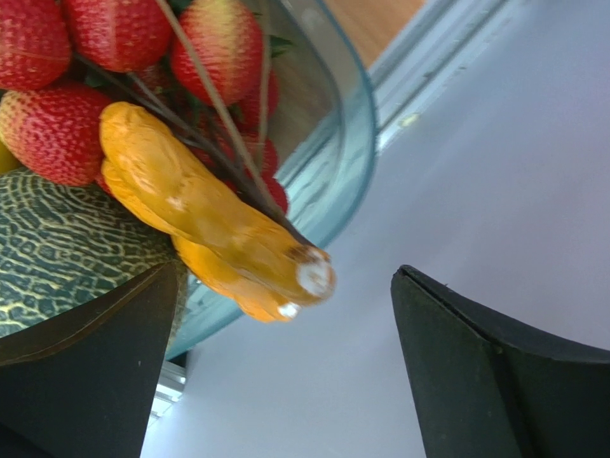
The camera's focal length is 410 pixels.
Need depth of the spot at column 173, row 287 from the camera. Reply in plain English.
0.150 metres from the camera.
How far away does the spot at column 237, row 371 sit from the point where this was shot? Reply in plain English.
About 0.351 metres.
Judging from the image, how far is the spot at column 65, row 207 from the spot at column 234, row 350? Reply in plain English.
They're about 0.236 metres apart.
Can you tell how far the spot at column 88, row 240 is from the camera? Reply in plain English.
Maybe 0.161 metres.
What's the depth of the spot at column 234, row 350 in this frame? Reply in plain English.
The depth is 0.363 metres.
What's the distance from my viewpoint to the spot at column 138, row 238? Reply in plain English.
Roughly 0.176 metres.
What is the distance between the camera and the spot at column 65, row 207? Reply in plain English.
Roughly 0.162 metres.
